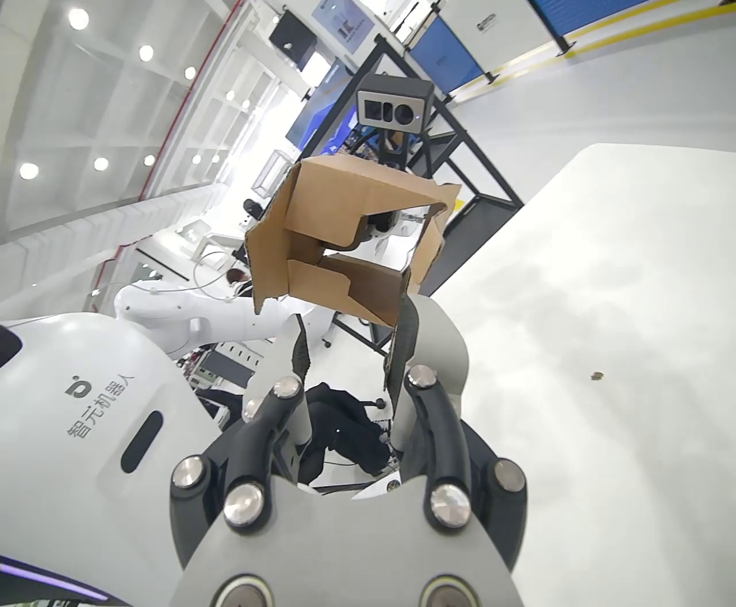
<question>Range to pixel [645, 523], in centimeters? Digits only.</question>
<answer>22.9</answer>
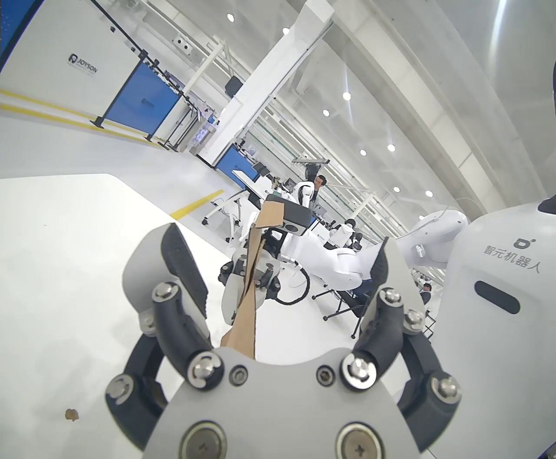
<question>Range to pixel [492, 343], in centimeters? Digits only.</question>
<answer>25.9</answer>
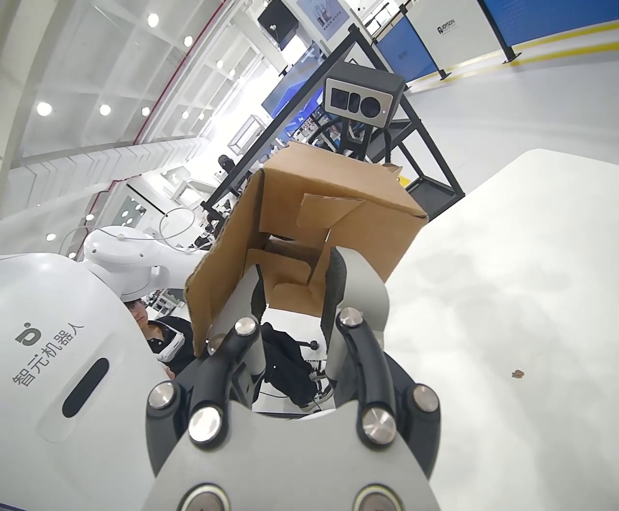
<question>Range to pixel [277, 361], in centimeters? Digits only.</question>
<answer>98.8</answer>
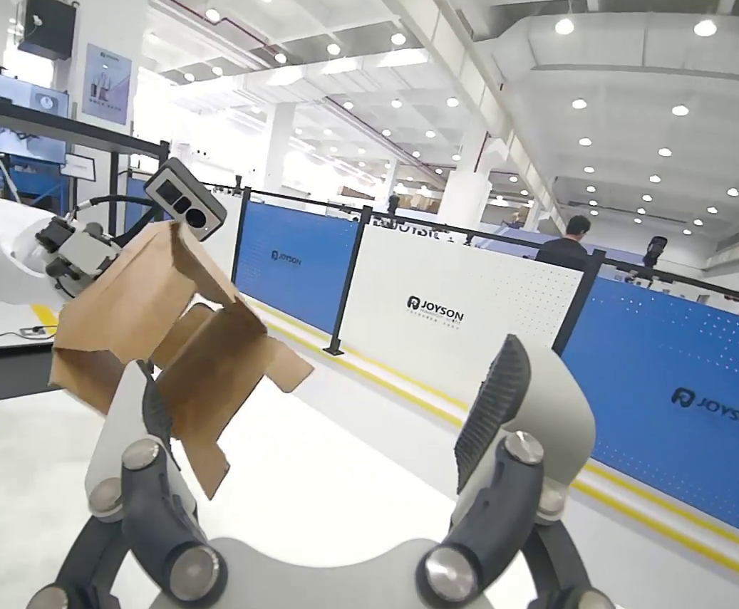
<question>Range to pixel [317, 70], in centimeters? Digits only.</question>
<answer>556.3</answer>
